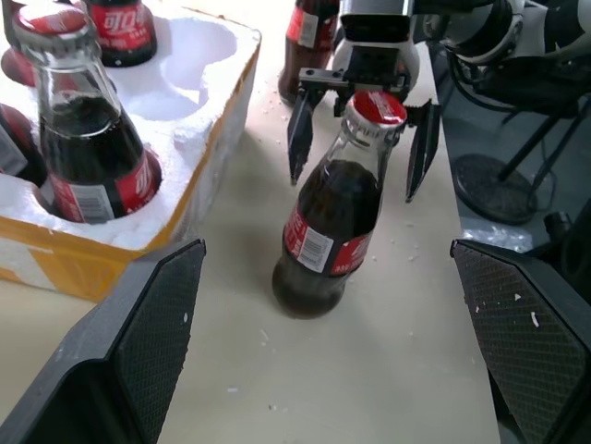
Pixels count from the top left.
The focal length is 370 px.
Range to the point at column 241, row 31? 0.317 m
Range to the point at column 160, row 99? 0.291 m
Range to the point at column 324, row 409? 0.240 m
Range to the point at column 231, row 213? 0.317 m
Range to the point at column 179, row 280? 0.083 m
